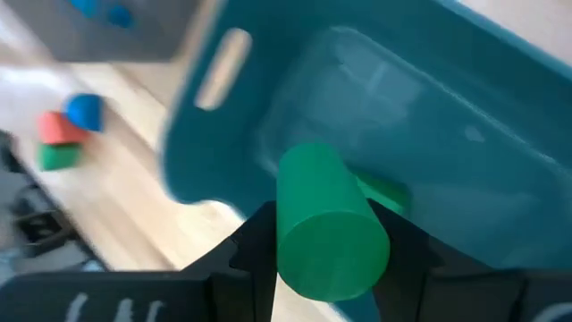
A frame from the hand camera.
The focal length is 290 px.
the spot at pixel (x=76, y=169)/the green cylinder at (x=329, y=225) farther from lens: the spot at pixel (x=76, y=169)
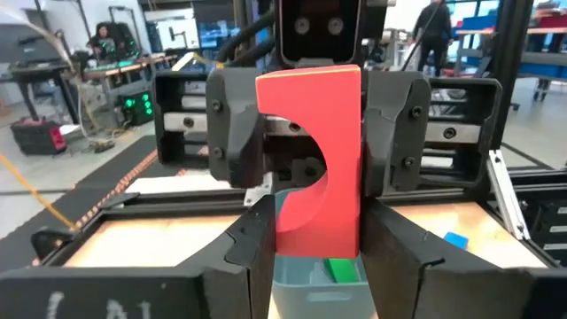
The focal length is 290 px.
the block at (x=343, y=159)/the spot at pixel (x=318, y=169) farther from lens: the spot at pixel (x=318, y=169)
